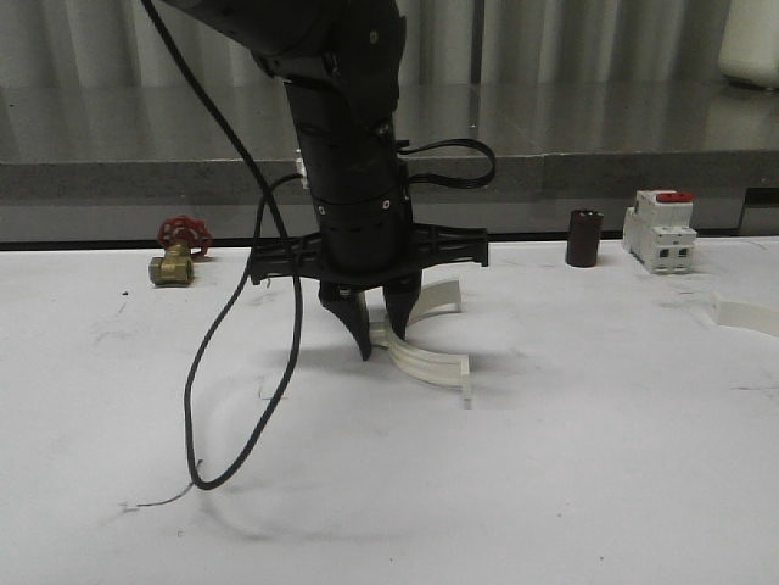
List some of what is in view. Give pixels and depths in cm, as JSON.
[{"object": "dark brown cylindrical capacitor", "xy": [586, 226], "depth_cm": 57.4}, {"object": "brass valve red handwheel", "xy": [186, 238], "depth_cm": 59.9}, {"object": "white container on counter", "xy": [749, 53], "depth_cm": 101.5}]
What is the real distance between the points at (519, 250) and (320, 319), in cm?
24.6
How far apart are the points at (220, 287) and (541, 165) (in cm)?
34.3
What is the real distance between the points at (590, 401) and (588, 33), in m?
1.071
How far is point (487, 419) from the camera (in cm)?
37.8
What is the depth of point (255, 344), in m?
0.467
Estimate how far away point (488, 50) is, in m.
1.187
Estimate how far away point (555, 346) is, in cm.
45.9
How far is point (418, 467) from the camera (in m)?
0.341
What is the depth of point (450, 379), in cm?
40.0
